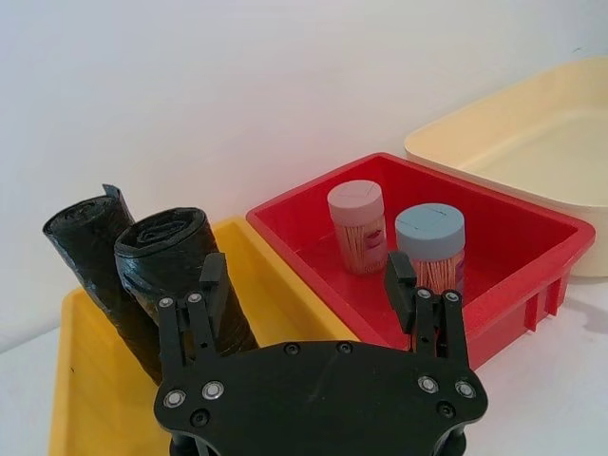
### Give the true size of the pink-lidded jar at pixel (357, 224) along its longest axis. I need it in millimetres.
87

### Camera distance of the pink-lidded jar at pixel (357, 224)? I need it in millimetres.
326

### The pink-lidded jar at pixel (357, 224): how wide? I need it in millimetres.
45

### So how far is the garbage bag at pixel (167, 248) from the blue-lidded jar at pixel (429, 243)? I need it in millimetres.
170

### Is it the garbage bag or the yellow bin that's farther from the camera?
yellow bin

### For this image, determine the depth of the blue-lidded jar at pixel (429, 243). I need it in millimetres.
256

